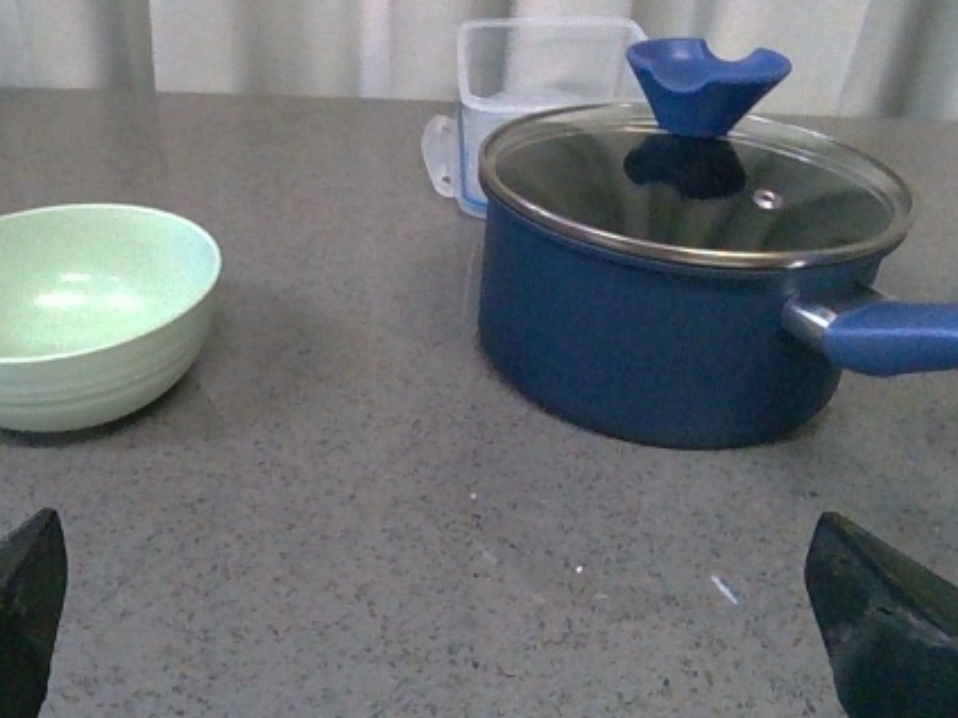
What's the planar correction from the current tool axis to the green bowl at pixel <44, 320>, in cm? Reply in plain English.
To line the gripper up with the green bowl at pixel <44, 320> in its own frame, it should move 15.2 cm left and 13.9 cm down.
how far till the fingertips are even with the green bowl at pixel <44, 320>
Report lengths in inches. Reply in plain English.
The along-axis distance from the fingertips to the green bowl at pixel <44, 320> works out to 11.7 in.
